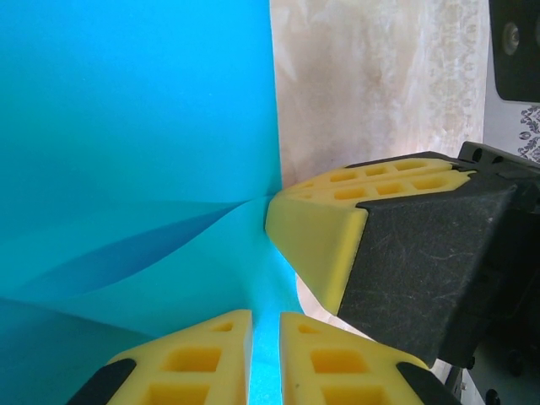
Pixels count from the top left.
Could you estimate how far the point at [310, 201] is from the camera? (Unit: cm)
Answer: 9.2 cm
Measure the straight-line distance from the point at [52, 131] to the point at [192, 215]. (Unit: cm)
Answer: 4.0 cm
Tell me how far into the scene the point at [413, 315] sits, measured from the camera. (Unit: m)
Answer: 0.085 m
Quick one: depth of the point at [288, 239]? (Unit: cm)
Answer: 10.1 cm
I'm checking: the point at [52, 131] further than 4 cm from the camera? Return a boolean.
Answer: True
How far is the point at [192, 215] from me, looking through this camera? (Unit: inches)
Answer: 3.7 in
